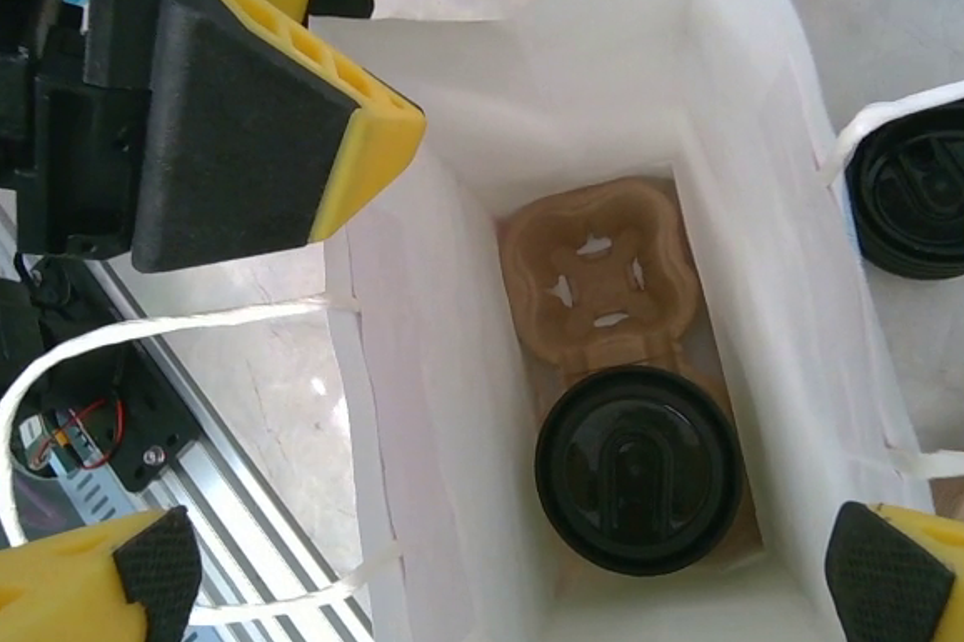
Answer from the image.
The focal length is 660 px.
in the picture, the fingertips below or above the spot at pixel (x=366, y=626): above
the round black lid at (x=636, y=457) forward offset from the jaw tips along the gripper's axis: 14.9 cm
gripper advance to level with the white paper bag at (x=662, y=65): 16.6 cm
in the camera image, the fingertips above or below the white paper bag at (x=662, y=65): below
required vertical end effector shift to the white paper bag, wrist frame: 4.4 cm up
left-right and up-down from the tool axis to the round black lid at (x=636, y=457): 5.5 cm right and 11.1 cm down
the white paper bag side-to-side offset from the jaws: 5.3 cm right
